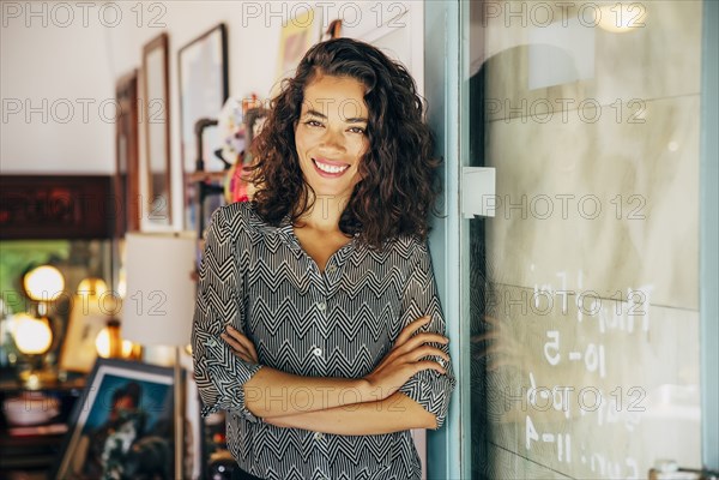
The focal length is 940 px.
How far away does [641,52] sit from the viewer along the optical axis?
1364 millimetres

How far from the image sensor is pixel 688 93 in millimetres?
1251

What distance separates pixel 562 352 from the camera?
159cm

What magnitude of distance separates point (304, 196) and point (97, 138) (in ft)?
12.0

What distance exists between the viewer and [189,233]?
358cm

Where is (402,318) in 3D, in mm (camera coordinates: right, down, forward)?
(81, 150, 1796)

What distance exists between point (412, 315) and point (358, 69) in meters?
0.47

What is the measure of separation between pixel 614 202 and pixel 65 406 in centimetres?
372

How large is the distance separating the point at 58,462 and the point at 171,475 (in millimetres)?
512

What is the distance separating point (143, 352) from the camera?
15.6ft

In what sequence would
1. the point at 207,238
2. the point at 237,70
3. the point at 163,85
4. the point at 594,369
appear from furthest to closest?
1. the point at 163,85
2. the point at 237,70
3. the point at 207,238
4. the point at 594,369

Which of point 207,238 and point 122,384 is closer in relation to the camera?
point 207,238

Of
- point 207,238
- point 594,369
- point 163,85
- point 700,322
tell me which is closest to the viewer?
point 700,322

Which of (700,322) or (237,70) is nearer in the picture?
(700,322)

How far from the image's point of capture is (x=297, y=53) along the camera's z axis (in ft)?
8.12

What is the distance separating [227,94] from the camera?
10.6 feet

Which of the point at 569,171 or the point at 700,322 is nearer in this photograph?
the point at 700,322

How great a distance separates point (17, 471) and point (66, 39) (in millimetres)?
2230

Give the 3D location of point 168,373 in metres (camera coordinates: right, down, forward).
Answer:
(-0.70, 0.49, 3.44)

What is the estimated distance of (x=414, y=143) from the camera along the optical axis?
1808mm

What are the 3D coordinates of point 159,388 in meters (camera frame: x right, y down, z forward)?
(-0.73, 0.54, 3.45)

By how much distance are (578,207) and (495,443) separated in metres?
0.53

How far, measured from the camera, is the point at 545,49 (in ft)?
5.27
